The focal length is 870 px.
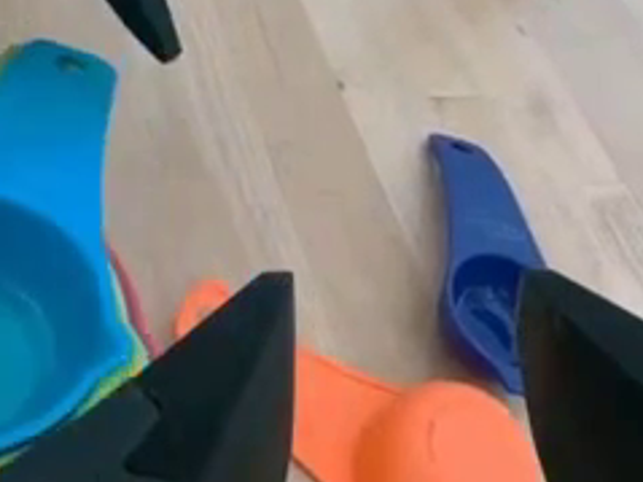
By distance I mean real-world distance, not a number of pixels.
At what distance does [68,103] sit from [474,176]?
18.3cm

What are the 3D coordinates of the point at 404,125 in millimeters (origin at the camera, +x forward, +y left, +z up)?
(387, -37, 52)

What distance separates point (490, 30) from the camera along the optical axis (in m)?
0.455

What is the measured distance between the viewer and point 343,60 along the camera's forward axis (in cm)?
39.6

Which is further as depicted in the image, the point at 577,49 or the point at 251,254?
the point at 577,49

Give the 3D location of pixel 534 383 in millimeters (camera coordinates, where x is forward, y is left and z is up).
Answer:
(100, -24, -16)

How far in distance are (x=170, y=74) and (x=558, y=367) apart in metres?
0.285

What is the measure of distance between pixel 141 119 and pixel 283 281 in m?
0.244

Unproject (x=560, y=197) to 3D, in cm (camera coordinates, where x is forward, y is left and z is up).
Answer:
(40.0, -11.0, 2.0)

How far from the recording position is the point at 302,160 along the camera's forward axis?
0.353 m

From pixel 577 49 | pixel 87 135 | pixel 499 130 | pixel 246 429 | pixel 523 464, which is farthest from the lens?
pixel 577 49

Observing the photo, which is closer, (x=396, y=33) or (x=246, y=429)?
(x=246, y=429)

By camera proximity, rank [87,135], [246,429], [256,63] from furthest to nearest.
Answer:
[256,63] → [87,135] → [246,429]

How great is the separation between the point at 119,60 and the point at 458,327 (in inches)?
6.61

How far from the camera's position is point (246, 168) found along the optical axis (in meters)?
0.339

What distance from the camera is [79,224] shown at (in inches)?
8.23

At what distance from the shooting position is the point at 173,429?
67mm

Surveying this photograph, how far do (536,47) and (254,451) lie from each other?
1.375ft

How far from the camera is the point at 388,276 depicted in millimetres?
337

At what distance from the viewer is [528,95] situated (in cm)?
43.5

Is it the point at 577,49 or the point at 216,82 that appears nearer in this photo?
the point at 216,82

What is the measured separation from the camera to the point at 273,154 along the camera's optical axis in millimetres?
349
